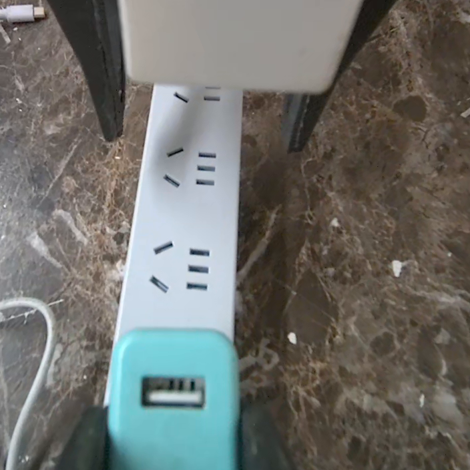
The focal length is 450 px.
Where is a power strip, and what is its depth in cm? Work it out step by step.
Pixel: (181, 262)
Edges: (135, 211), (237, 216)
Apparent span = √((237 - 135)² + (216 - 211)²) = 102 px
Actual span ≈ 4.2 cm
Depth = focal length · actual span / apparent span = 450 · 4.2 / 102 = 18.5 cm
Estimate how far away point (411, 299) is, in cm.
19.3
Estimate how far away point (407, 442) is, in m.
0.168
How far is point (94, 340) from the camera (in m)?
0.192
